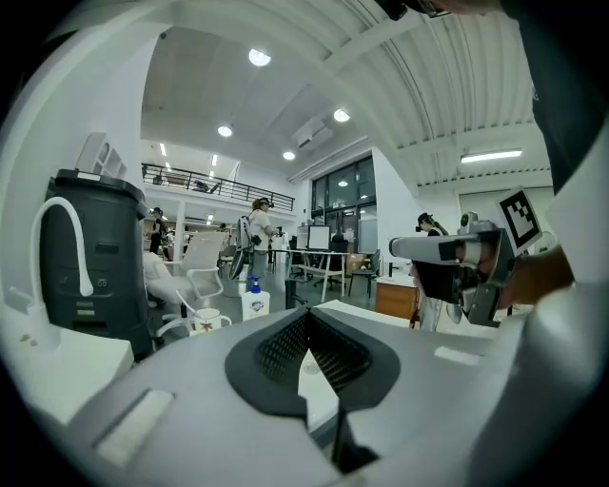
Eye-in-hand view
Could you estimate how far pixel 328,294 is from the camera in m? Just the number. 2.44
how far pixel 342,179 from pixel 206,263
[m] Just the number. 6.02
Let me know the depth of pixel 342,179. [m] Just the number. 5.80
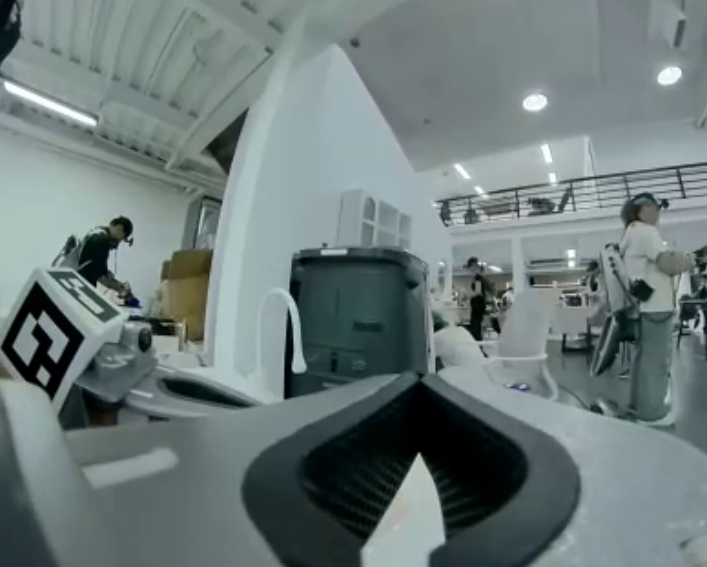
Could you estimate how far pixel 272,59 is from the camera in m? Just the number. 1.55
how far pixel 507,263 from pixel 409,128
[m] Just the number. 4.17
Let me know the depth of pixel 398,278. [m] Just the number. 1.12
